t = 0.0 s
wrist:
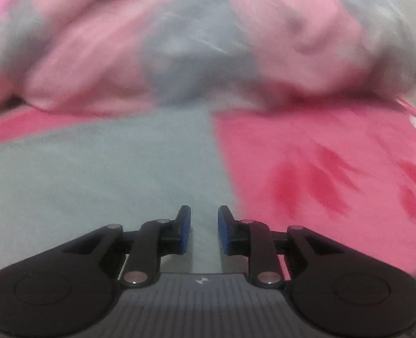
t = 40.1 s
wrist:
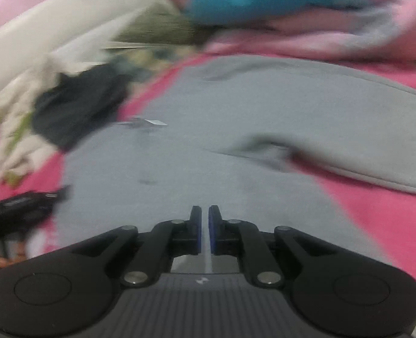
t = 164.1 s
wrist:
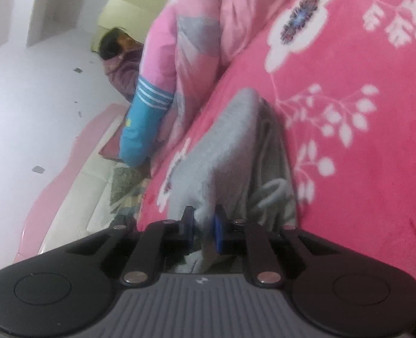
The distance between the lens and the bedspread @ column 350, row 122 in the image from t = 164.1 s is 16 cm.
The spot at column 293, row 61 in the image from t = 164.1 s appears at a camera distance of 31 cm.
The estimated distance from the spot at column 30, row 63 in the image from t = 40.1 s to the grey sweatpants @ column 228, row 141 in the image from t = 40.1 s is 69 cm.
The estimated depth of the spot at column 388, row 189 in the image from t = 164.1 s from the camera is 11 cm.
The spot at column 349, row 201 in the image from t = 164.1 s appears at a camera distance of 13 cm.
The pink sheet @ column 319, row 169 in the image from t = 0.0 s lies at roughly 20 cm from the camera.
